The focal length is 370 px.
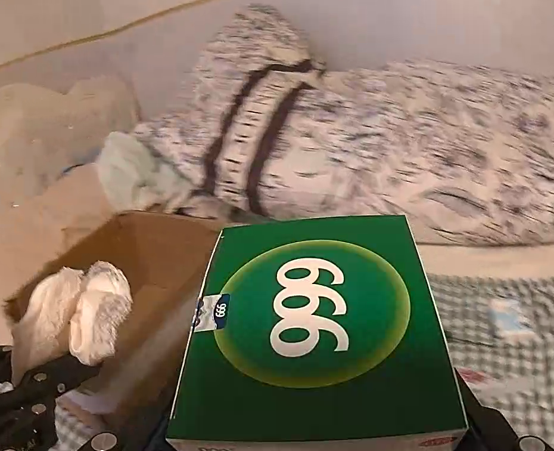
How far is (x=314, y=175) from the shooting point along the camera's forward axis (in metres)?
0.631

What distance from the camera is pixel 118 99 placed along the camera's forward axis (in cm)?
162.6

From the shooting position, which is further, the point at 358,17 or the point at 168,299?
the point at 358,17

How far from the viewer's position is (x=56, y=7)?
1.293 metres

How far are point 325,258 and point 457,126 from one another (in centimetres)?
65.5

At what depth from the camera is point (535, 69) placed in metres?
0.954

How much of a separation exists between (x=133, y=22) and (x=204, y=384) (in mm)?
1904

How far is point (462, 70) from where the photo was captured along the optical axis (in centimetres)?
74.6

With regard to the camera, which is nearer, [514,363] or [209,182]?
[514,363]

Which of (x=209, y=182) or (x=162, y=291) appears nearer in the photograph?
(x=162, y=291)

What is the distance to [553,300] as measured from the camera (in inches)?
16.65

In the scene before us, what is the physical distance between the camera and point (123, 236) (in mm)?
580

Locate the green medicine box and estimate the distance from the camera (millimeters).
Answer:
[314,325], 102 millimeters

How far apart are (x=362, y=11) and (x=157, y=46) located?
94.4cm

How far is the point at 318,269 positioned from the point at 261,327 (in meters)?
0.029

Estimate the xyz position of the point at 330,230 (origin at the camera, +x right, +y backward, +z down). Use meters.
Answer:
(0.020, -0.137, 0.002)

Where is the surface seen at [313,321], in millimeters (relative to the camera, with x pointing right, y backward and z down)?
(10, -103, 28)

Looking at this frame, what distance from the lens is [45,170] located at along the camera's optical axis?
127.4 centimetres
